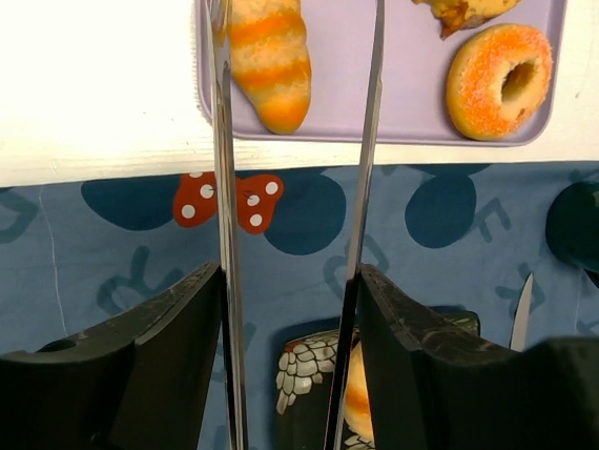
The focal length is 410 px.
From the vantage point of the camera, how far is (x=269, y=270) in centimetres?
33.3

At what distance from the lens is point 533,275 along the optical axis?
40.8 centimetres

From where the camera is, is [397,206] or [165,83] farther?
[397,206]

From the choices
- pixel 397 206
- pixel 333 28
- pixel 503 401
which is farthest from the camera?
pixel 397 206

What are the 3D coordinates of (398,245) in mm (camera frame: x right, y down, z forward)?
(87, 18, 360)

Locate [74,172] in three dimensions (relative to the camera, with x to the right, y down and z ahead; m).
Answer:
(-0.154, -0.036, 0.282)

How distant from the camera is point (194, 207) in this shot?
0.298 meters

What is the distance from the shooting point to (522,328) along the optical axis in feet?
1.372

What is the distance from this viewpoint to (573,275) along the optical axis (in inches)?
16.59

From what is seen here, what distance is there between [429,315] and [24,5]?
0.992 ft

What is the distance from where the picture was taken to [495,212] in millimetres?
380

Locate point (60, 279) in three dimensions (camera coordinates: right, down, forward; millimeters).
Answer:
(-168, 38, 290)

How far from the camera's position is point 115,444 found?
0.225ft

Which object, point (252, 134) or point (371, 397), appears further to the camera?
point (252, 134)

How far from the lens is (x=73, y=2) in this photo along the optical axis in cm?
26.3

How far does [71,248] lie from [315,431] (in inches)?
9.92

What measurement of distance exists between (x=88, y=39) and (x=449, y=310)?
361 mm

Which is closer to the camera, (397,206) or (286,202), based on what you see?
(286,202)

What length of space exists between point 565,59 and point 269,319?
1.168 feet

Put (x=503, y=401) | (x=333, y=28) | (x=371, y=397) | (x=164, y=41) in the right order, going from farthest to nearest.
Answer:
(x=333, y=28)
(x=164, y=41)
(x=371, y=397)
(x=503, y=401)

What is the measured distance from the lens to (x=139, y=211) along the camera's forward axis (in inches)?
11.47

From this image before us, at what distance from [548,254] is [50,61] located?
17.92 inches

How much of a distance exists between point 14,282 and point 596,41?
0.527 meters
